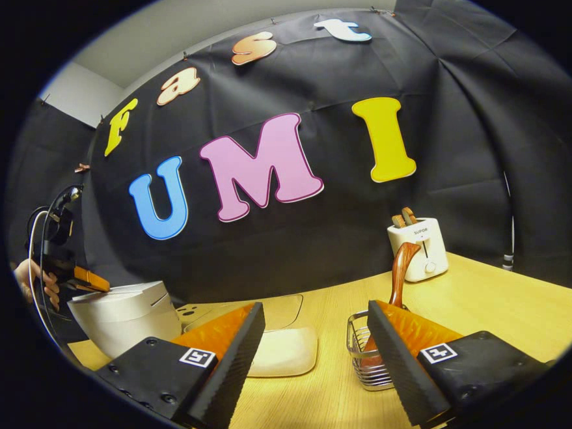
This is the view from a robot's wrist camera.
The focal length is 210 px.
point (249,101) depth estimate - 0.62m
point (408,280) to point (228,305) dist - 0.65m
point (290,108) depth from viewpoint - 0.60m
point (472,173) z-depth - 0.47m
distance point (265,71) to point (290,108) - 0.22m
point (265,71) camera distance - 0.60m
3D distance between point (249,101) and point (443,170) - 0.69m
